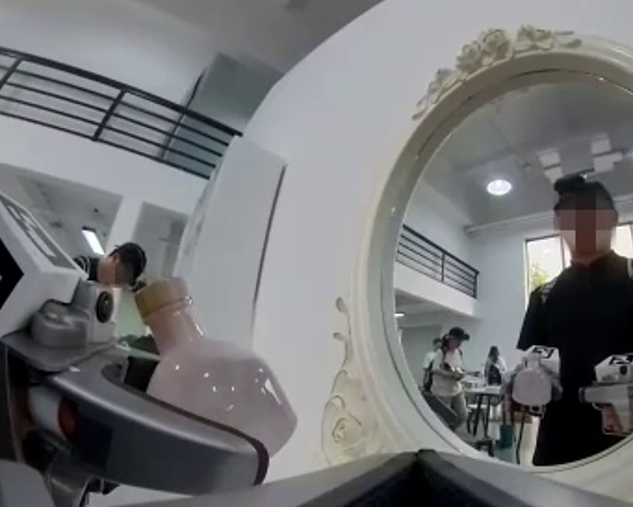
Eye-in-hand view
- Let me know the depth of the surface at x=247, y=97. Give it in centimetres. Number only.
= 409.8
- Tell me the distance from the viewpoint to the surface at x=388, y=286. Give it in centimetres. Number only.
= 43.2
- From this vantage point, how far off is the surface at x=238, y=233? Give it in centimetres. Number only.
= 114.0
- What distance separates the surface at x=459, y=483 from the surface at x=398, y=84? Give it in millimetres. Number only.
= 786
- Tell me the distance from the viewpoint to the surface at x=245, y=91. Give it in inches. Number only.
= 161.1
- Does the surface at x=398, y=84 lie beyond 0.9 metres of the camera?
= no
